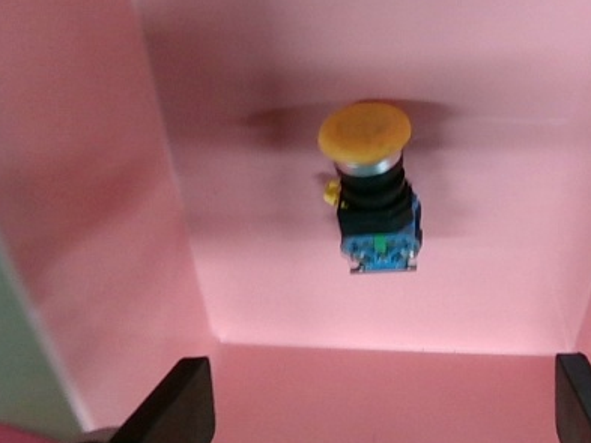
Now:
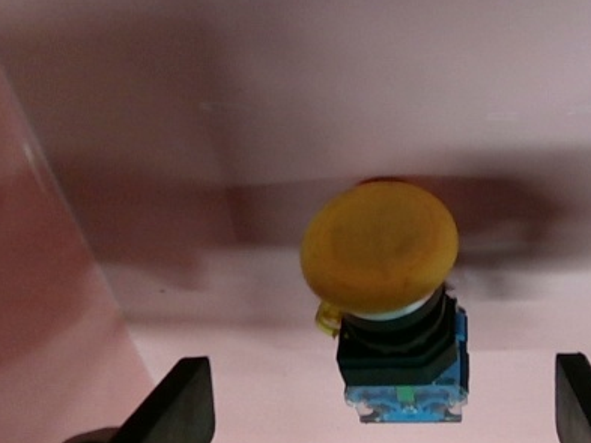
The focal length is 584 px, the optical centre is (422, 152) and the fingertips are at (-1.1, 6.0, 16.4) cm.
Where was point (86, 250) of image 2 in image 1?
[167, 160]
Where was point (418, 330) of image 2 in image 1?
[388, 190]
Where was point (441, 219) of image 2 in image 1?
[403, 118]
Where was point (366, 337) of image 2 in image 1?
[355, 194]
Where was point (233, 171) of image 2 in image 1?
[274, 96]
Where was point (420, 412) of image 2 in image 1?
[389, 262]
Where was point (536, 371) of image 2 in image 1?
[471, 255]
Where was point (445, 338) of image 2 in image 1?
[406, 201]
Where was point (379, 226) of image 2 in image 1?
[366, 120]
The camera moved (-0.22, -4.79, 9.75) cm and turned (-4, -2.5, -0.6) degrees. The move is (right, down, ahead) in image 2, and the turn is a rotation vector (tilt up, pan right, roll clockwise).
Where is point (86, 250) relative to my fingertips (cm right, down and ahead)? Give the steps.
Same point in image 1: (167, 160)
Lens distortion: small
Without the rotation = (167, 160) rotated by (4, 2.5, 0.6) degrees = (197, 117)
Disparity in y = 117 − 250 = -133 px
Pixels from centre = 117 − 152 = -35 px
Depth = (focal length × move down − pixels from centre × move ahead) ÷ disparity = (584 × (-4.79) − (-35) × 9.75) ÷ (-133) = (-2797.36 − (-341.25)) ÷ (-133) = -2456.11 ÷ (-133) = 18.5 cm
Right of the camera ≈ -10.8 cm
Down from the camera ≈ 3.1 cm
Offset = (right, down, depth) − fingertips = (-10.8, 3.1, 18.5) − (-1.1, 6.0, 16.4) = (-9.7, -2.9, 2.1) cm
Between the fingers? no
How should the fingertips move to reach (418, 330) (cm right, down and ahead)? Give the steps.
Same point in image 1: (388, 190)
Lens distortion: small
Without the rotation = (388, 190) rotated by (4, 2.5, 0.6) degrees = (413, 149)
Disparity in y = 149 − 330 = -181 px
Pixels from centre = 149 − 152 = -3 px
Depth = (focal length × move down − pixels from centre × move ahead) ÷ disparity = (584 × (-4.79) − (-3) × 9.75) ÷ (-181) = (-2797.36 − (-29.25)) ÷ (-181) = -2768.11 ÷ (-181) = 15.3 cm
Right of the camera = (x − centre x) × depth ÷ focal length = (418 − 422) × 15.3 ÷ 584 = -0.1 cm
Down from the camera = (y − centre y) × depth ÷ focal length = (330 − 152) × 15.3 ÷ 584 = 4.7 cm
Offset = (right, down, depth) − fingertips = (-0.1, 4.7, 15.3) − (-1.1, 6.0, 16.4) = (1.0, -1.3, -1.1) cm
Between the fingers? maybe
